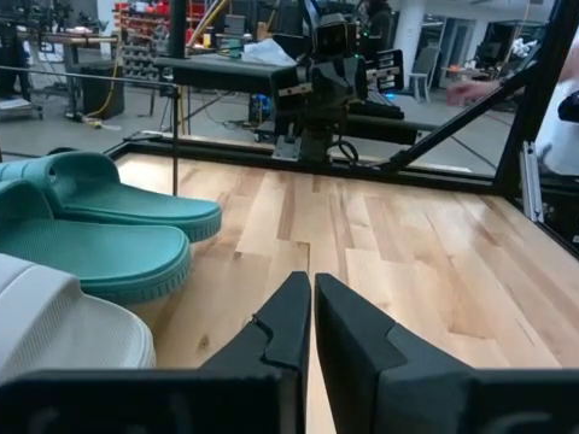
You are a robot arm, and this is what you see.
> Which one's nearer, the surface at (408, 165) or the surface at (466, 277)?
the surface at (466, 277)
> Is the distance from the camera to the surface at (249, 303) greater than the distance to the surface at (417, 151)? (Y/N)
N
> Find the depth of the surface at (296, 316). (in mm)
76mm
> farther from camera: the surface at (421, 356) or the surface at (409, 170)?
the surface at (409, 170)
